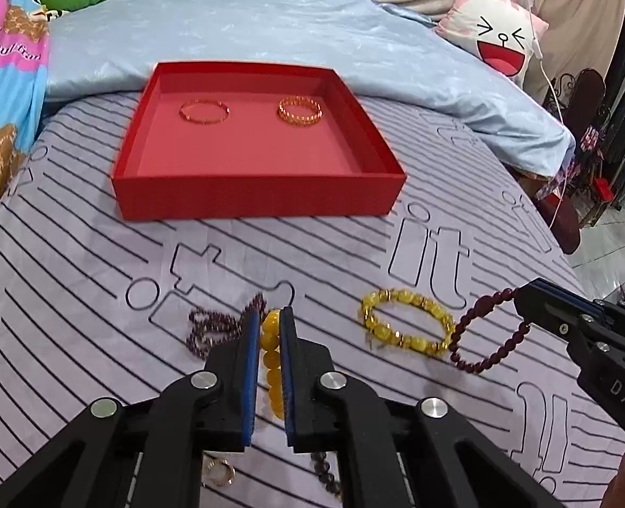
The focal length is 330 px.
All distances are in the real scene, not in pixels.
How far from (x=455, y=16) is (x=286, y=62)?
90.9cm

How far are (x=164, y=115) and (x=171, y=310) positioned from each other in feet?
0.844

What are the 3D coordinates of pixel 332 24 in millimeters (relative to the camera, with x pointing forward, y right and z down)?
(641, 65, -542)

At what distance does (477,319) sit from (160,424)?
271 mm

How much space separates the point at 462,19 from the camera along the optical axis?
2.791ft

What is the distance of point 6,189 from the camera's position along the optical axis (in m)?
0.231

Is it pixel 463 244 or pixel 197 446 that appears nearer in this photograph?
pixel 197 446

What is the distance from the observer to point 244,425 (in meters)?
0.069

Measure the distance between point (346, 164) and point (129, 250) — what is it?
23.6 cm

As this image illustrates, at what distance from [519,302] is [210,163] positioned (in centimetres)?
28.7

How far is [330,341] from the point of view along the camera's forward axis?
0.224m

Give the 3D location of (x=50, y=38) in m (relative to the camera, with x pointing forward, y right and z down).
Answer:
(0.369, -0.491, -0.415)

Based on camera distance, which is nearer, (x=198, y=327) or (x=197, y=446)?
(x=197, y=446)

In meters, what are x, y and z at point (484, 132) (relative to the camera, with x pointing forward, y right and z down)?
(0.565, 0.358, -0.235)

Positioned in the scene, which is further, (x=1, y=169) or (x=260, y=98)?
(x=260, y=98)

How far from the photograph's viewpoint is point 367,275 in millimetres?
263

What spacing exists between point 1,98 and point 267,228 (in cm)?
41.0

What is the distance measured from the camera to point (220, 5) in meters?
0.600

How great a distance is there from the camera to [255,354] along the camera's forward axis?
3.69 inches

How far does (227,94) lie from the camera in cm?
39.3

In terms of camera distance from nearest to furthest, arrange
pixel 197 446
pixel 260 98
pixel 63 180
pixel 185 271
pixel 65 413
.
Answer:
pixel 197 446 → pixel 65 413 → pixel 185 271 → pixel 63 180 → pixel 260 98

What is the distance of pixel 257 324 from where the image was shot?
108 mm

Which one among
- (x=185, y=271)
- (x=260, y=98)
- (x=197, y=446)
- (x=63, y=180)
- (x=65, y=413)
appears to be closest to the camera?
(x=197, y=446)
